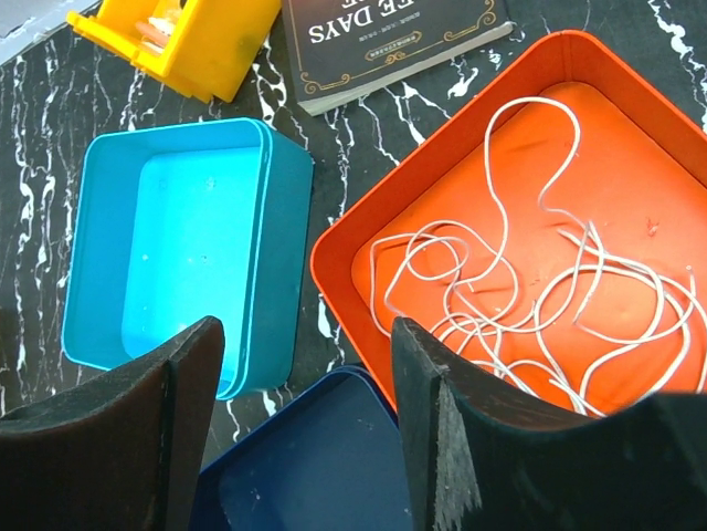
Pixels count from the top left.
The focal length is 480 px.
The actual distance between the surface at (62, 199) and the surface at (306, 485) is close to 38.2cm.
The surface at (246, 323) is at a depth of 29.5cm.
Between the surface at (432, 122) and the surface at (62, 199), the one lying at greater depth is the surface at (62, 199).
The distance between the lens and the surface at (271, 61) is 37.9cm.
